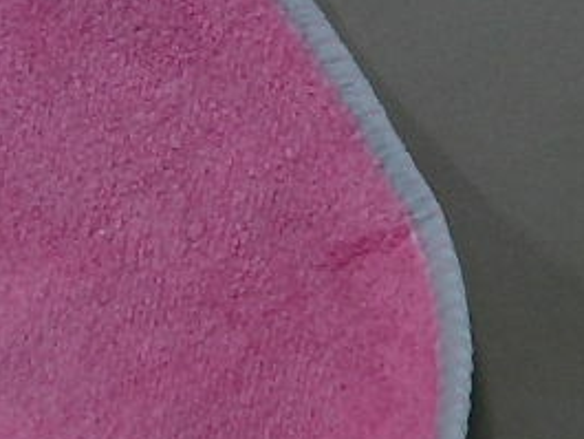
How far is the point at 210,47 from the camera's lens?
217mm

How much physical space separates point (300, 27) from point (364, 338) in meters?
0.066

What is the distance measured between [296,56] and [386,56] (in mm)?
19

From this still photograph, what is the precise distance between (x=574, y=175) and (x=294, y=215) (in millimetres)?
57

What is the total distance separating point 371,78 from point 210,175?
40mm

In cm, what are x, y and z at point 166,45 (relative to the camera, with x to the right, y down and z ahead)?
(-2.7, -3.8, 22.0)

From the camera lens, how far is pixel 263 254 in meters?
0.216

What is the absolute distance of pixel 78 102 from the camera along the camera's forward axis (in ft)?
0.744

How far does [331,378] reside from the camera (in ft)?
0.709

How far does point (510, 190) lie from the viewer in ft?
0.674

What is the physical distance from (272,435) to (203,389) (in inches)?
0.70

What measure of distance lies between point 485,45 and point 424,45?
0.012 m

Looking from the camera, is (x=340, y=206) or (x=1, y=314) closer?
(x=340, y=206)

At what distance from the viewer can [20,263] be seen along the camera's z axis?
231mm

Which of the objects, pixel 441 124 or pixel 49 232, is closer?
pixel 441 124

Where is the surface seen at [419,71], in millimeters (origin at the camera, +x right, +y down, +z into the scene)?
(26, -30, 207)

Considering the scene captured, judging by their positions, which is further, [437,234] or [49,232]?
[49,232]

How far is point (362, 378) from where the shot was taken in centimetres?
21.4

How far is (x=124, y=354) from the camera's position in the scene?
0.226 meters

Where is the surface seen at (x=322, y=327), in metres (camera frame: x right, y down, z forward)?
(0.007, 0.023, 0.216)

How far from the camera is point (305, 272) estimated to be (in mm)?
215
